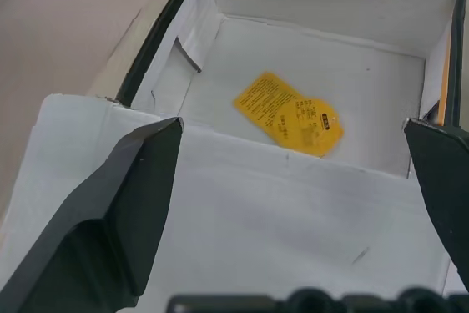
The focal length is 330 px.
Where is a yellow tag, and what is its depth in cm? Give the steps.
Pixel: (306, 125)
Edge pixels: (275, 115), (342, 134)
Size in the image = √((342 - 275)² + (134 - 115)²) = 70 px
Physical size ≈ 4.6 cm
Depth = focal length × physical size / size in the image = 330 × 4.6 / 70 = 21.7 cm
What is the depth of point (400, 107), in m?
0.220
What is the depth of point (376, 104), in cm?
22.1
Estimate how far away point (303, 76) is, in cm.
23.6
